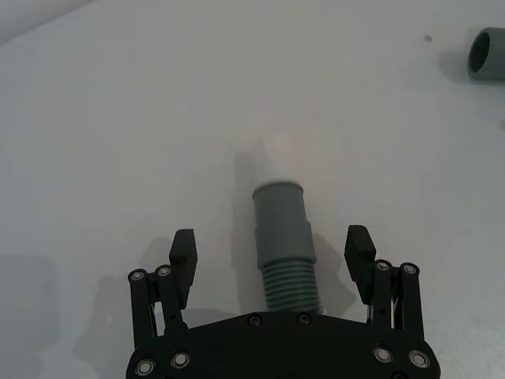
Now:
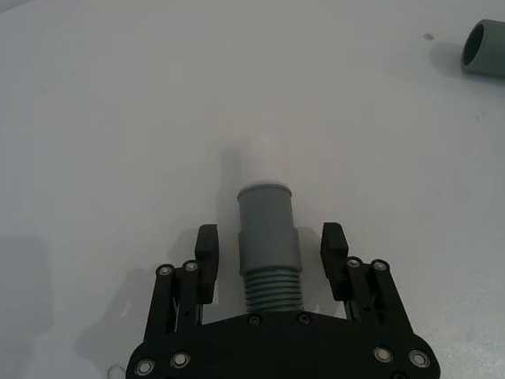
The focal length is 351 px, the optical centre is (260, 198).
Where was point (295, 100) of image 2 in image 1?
[307, 106]
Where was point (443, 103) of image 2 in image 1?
[450, 108]
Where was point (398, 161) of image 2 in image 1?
[407, 164]
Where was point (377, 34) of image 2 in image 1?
[385, 42]
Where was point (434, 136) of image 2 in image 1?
[442, 140]
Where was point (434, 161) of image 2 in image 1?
[442, 164]
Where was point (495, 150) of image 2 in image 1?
[503, 153]
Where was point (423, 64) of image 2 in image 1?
[431, 71]
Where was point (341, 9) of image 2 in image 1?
[351, 19]
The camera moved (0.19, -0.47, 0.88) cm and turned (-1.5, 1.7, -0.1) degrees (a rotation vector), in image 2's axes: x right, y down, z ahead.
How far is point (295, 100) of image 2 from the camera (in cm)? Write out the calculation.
Same point in image 1: (307, 106)
Lens distortion: small
Without the rotation = (307, 106) rotated by (1.5, -1.7, 0.1) degrees = (297, 97)
Parallax in y = 97 - 100 = -3 px, too small to triangulate
Depth ≈ 20.9 cm
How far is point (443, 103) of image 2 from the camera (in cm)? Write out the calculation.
Same point in image 1: (450, 108)
Lens distortion: small
Without the rotation = (450, 108) rotated by (1.5, -1.7, 0.1) degrees = (438, 100)
Parallax in x = 438 - 443 = -5 px, too small to triangulate
Depth ≈ 22.3 cm
